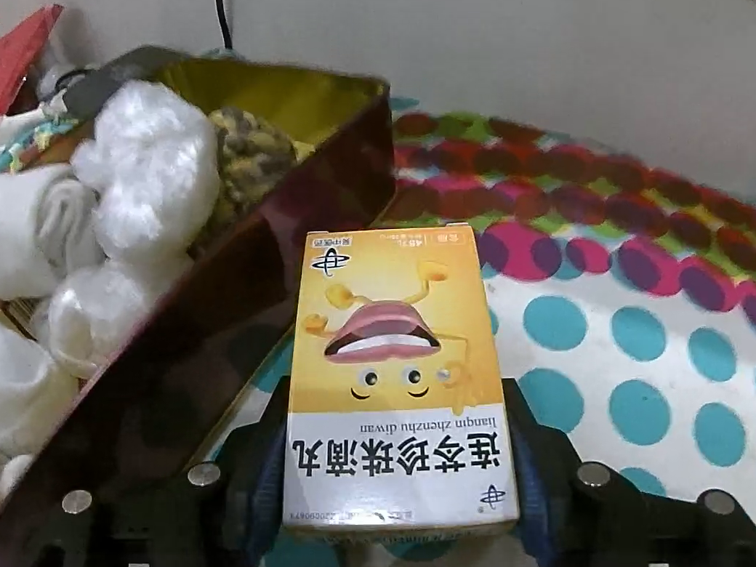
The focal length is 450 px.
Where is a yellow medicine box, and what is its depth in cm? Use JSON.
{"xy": [400, 438], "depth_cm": 9.1}
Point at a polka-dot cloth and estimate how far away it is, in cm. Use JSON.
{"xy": [687, 350], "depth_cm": 14.2}
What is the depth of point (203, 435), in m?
0.129
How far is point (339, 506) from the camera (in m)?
0.083
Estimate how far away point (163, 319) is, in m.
0.102
